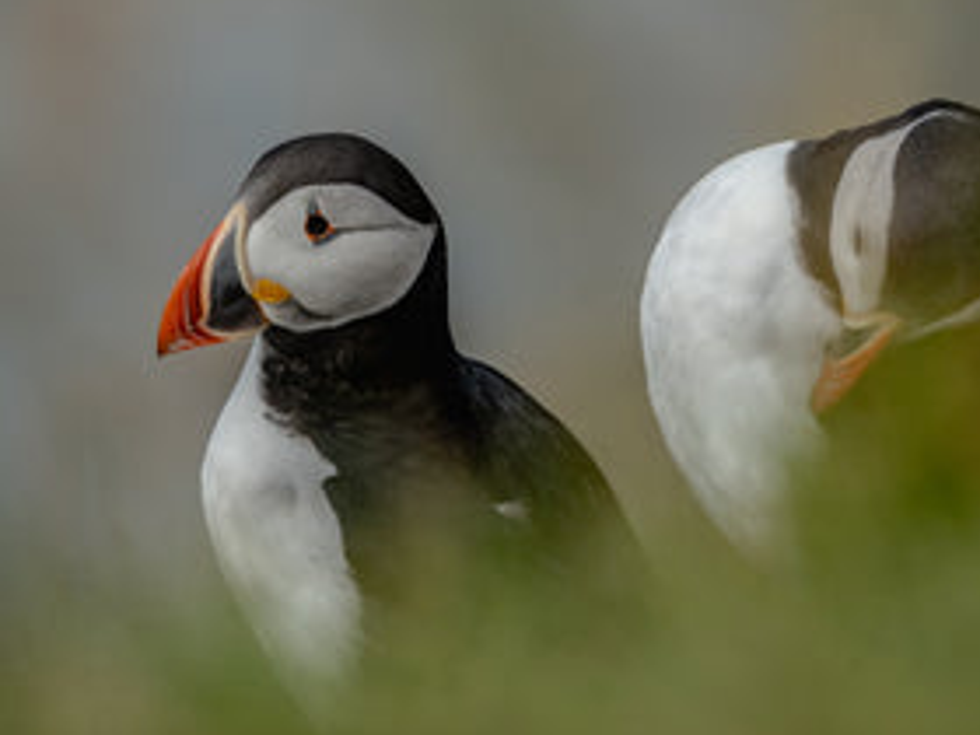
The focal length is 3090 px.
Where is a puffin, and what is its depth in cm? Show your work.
Pixel: (362, 400)
Endpoints: (271, 148), (397, 589)
Apparent span = sqrt((397 - 271)**2 + (589 - 148)**2) = 459 px
Physical span ~ 13.2 cm
Distance = focal length * physical span / apparent span = 3090 * 13.2 / 459 = 88.9 cm
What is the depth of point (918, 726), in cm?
45.4
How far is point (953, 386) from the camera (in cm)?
48.3
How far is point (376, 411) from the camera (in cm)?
90.0
